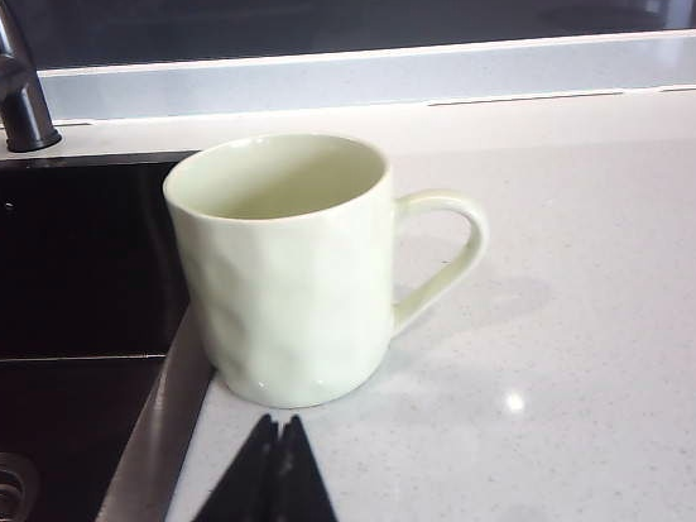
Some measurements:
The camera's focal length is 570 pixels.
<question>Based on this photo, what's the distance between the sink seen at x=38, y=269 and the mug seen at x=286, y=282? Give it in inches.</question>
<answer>~15.6 in</answer>
